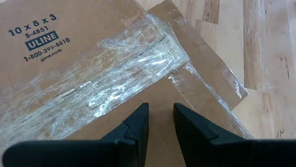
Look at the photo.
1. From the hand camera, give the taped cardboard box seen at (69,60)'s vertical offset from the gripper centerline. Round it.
3 cm up
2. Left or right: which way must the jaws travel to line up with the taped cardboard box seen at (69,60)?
left
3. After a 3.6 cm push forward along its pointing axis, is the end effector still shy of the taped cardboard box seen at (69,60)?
no
